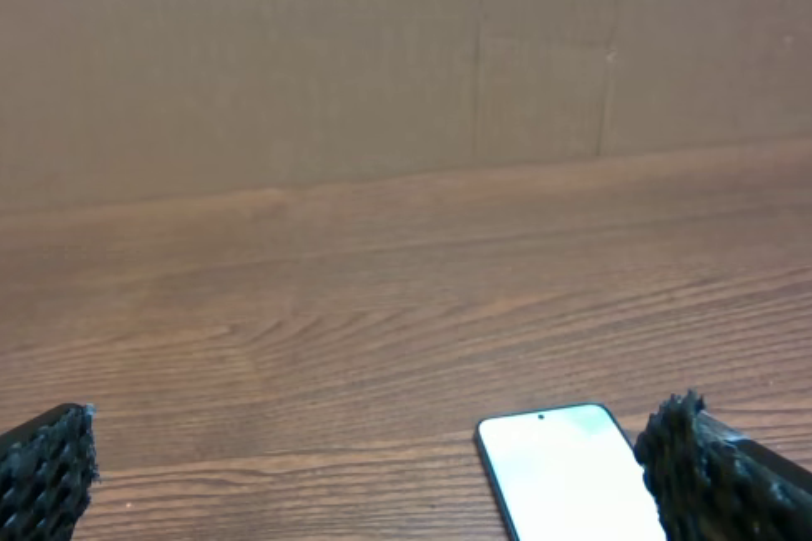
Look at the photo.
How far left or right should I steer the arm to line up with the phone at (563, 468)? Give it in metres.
Right: 0.106 metres.

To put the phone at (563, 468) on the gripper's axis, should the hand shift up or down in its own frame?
Down.

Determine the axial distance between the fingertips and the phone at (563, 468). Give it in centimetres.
12.2 centimetres.

